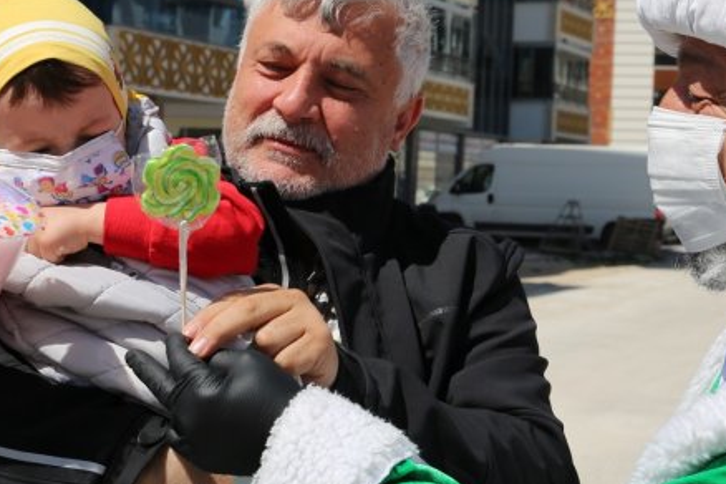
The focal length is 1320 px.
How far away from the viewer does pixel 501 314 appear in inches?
90.5

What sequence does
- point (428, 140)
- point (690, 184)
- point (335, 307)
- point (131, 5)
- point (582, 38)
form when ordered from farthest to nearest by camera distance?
point (582, 38) → point (428, 140) → point (131, 5) → point (335, 307) → point (690, 184)

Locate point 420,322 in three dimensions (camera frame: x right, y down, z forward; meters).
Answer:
(0.10, 0.13, 2.21)

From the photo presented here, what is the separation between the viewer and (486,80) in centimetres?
4571

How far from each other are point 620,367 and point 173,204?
466 inches

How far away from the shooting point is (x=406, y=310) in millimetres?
2188

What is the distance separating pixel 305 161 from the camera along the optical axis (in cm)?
238

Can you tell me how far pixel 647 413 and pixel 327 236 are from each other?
8589 mm

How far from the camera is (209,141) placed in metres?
2.09

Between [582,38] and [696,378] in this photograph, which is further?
[582,38]

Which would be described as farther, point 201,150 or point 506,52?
point 506,52

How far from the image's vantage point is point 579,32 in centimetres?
4768

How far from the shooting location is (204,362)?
5.50 ft

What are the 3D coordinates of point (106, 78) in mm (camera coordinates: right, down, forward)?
(-413, -263, 2111)

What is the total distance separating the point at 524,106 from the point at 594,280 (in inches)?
833

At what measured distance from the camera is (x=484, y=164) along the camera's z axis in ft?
112

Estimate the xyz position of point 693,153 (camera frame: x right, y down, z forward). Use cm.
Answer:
(43, -12, 173)

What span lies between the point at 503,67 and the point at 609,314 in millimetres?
27990

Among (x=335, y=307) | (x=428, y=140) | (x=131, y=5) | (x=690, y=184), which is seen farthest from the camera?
(x=428, y=140)

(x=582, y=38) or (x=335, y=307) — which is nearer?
(x=335, y=307)

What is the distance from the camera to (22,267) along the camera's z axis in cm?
190

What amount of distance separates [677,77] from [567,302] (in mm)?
19561

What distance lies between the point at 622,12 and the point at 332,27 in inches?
2200
